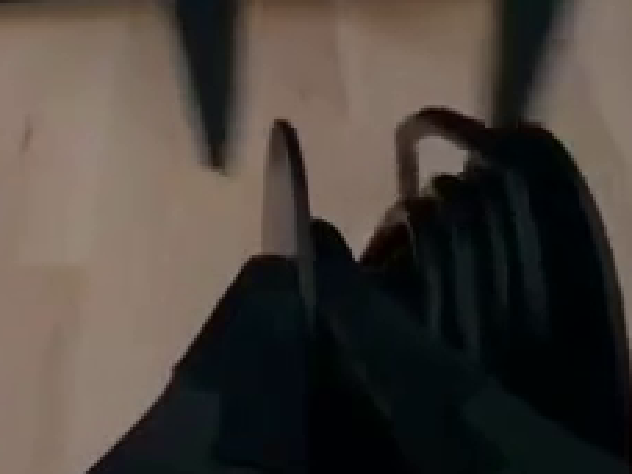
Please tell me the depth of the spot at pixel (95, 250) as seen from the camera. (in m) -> 0.422 metres.
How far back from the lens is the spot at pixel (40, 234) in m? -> 0.428 metres.
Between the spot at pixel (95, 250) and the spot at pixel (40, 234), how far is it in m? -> 0.031 metres.
